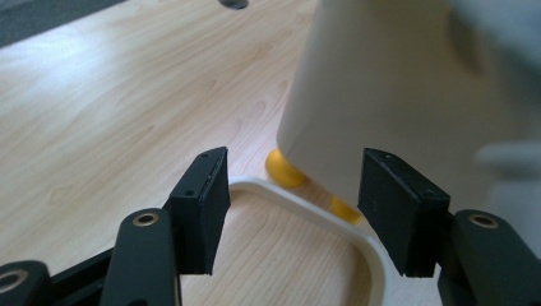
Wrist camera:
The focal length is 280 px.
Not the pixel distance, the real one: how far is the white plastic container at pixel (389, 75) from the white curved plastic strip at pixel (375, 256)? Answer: around 19.7 centimeters
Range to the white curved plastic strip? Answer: around 26.9 centimeters
